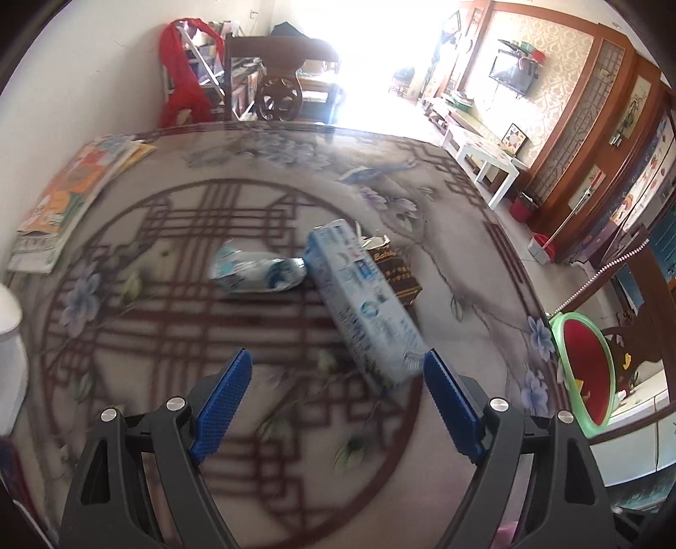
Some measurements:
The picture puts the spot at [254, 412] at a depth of 6.9 inches.
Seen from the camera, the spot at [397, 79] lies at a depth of 136.5 inches.
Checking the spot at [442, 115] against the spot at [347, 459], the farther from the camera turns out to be the spot at [442, 115].
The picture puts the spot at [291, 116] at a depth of 29.3 inches.
